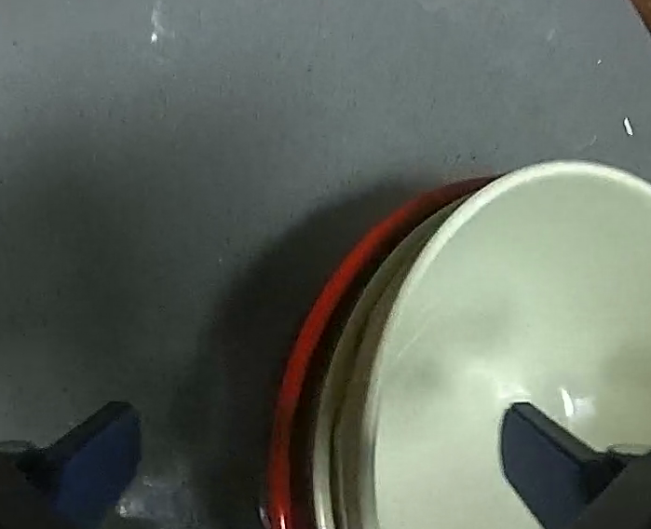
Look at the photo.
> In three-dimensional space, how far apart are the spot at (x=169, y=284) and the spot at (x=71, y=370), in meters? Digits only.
0.04
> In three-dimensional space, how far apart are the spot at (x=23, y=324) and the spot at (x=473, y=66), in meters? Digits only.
0.22
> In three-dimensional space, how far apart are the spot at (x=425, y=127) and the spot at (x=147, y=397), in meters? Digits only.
0.16
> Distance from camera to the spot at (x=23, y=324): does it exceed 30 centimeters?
no
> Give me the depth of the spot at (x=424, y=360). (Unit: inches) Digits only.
9
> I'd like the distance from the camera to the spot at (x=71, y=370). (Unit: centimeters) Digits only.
21
